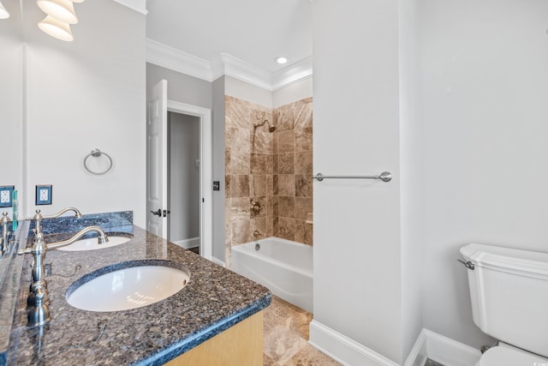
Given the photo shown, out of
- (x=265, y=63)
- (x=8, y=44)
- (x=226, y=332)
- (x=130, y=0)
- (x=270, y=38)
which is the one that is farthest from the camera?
(x=265, y=63)

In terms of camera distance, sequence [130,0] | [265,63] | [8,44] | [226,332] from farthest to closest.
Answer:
1. [265,63]
2. [130,0]
3. [8,44]
4. [226,332]

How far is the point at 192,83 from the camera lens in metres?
2.90

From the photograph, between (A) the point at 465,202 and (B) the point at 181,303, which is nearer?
(B) the point at 181,303

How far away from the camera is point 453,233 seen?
1.53 m

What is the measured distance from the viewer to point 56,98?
1533 millimetres

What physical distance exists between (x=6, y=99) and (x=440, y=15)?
8.35 feet

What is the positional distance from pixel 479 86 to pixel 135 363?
6.60 feet

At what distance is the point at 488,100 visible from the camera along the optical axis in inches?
55.2

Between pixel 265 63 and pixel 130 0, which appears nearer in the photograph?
pixel 130 0

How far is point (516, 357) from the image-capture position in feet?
3.35

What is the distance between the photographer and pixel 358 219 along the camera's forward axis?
1.46 metres

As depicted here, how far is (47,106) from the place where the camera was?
4.92ft

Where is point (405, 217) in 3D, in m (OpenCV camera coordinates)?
(0.74, 0.19, 1.35)

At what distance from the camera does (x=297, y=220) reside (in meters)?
3.12

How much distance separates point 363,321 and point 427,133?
129 centimetres

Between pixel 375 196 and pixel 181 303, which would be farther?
pixel 375 196

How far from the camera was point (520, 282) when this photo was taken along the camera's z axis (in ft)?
3.68

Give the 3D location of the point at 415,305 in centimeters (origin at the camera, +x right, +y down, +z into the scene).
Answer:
(89, 77, 150)

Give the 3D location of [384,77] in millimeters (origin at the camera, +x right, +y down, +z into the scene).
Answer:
(628, -596, 1355)

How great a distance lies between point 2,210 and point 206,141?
2.10 meters

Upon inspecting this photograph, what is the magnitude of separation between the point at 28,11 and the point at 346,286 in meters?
2.58

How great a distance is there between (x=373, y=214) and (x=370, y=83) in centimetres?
77
